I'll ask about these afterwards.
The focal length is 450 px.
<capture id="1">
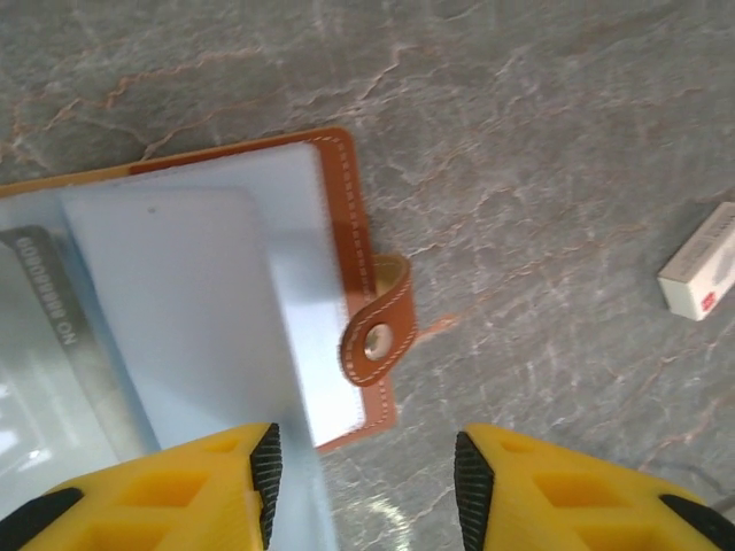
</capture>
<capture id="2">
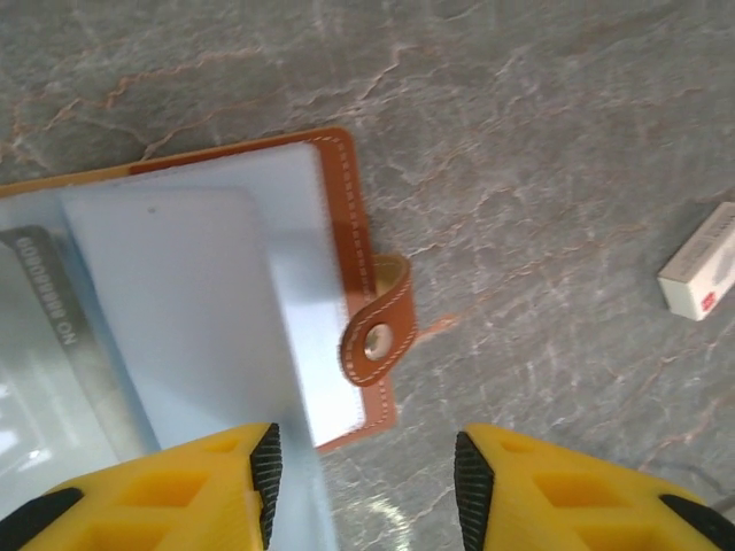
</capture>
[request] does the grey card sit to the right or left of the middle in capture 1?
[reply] Left
